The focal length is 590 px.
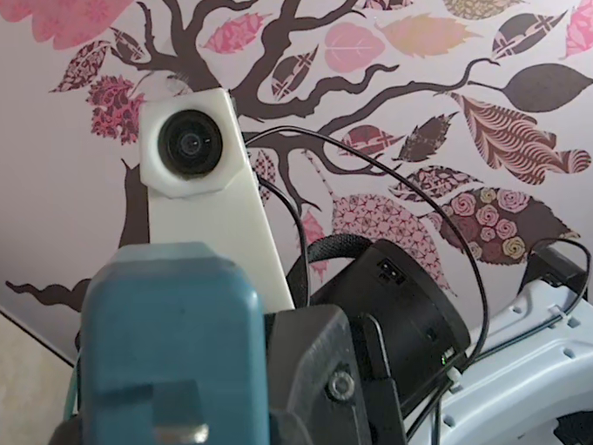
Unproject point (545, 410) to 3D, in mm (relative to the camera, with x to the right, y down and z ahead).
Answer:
(131, 92, 381)

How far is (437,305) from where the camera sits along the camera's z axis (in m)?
0.271

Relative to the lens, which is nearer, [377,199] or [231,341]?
[231,341]

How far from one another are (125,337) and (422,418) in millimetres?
232

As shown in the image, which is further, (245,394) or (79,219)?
(79,219)

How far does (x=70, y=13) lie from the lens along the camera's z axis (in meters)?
0.667

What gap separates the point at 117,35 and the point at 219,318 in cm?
66.7

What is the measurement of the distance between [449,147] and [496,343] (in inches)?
13.97

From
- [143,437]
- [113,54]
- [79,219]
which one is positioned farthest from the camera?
[79,219]

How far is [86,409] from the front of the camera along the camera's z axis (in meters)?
0.084

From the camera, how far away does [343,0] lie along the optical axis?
67.3cm

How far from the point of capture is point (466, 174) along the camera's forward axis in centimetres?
72.6

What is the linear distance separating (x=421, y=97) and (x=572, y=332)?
1.163 ft

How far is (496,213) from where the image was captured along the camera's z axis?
2.419 feet

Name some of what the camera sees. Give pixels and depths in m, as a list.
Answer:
- block (176, 350): 0.085 m

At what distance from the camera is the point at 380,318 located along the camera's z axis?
266 mm

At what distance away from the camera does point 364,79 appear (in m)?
0.696

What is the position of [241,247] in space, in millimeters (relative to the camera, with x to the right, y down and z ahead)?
(-20, 7, 203)
